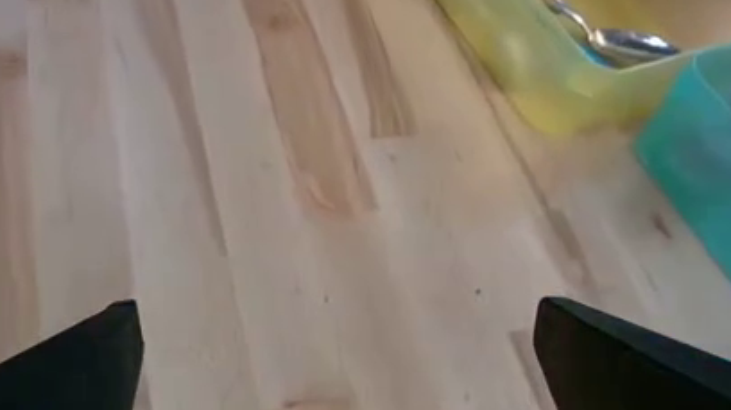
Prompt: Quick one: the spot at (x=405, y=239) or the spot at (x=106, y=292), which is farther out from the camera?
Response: I think the spot at (x=405, y=239).

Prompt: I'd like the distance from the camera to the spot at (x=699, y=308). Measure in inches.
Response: It's roughly 13.6 in from the lens.

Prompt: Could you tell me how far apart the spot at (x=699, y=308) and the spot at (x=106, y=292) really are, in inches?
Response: About 12.5 in.

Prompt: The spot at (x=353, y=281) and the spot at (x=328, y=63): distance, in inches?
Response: About 6.0 in, straight-line.

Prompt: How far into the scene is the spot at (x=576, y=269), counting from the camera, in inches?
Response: Roughly 13.3 in.

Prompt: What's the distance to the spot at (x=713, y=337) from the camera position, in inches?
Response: Looks like 13.2 in.

